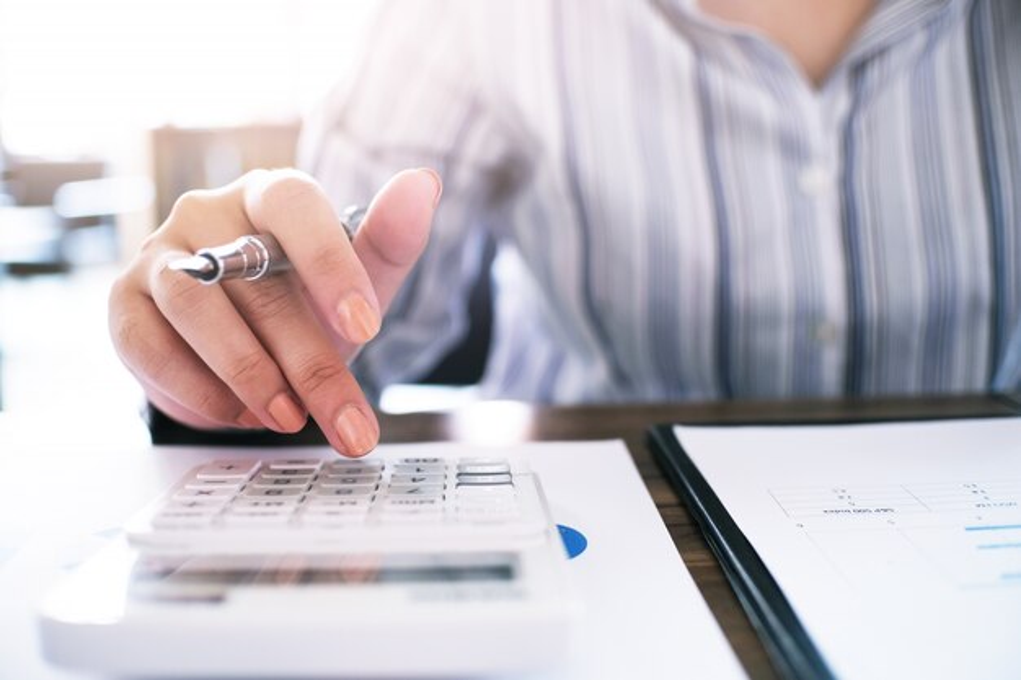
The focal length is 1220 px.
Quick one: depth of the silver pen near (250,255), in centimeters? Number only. 37.4
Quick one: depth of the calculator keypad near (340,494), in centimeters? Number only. 35.9
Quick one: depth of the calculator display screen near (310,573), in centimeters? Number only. 31.4
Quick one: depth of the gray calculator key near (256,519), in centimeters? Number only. 33.7
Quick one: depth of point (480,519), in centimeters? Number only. 33.6
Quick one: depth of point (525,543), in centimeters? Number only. 32.8
